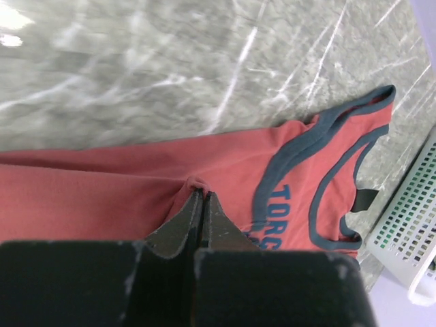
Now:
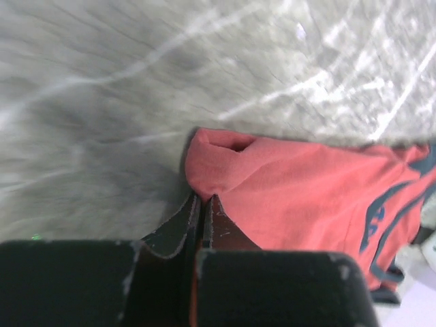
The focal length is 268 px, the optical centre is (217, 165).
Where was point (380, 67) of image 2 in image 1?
[169, 63]
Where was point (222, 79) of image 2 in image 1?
out of view
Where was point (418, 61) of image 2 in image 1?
[233, 53]
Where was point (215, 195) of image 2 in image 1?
on the gripper
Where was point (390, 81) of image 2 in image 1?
[195, 76]
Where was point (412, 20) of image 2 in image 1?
[193, 13]
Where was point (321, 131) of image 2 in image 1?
[109, 135]
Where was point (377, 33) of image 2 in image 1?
[142, 31]
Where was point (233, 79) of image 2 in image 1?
out of view
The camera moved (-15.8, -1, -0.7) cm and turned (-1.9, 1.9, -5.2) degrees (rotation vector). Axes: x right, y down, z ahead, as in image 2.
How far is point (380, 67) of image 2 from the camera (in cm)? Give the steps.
Same point in image 1: (169, 63)
Lens distortion: small
Without the rotation = (169, 63) rotated by (1.9, -1.9, 5.2) degrees = (169, 48)
Parallax in x = 169 - 380 = -211 px
Pixels from centre = 169 - 217 = -48 px
Depth = (focal length · move right - pixels from centre · move ahead) / parallax = (268 · (-15.8) - (-48) · (-0.7)) / (-211) = (-4234.4 - 33.6) / (-211) = -4268 / (-211) = 20.2 cm
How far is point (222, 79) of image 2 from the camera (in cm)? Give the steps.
Same point in image 1: out of view, so can't triangulate
Depth by eye ≈ 13.3 cm
